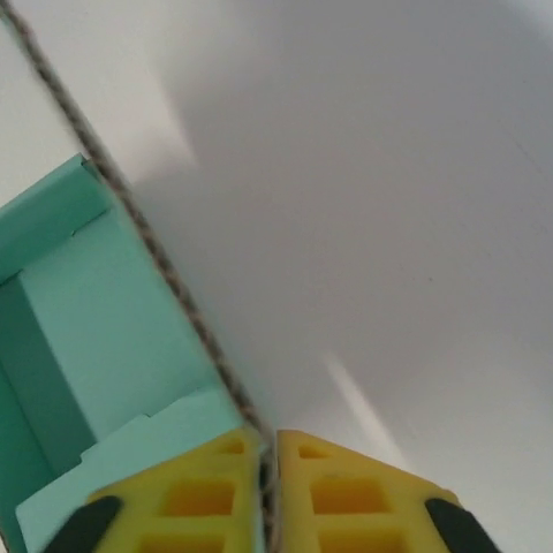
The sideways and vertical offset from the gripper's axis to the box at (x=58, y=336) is 114 millimetres left and 58 millimetres down.
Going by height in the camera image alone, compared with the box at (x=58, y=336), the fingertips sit lower.
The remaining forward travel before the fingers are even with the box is 127 millimetres.
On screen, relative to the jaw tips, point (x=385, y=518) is lower.
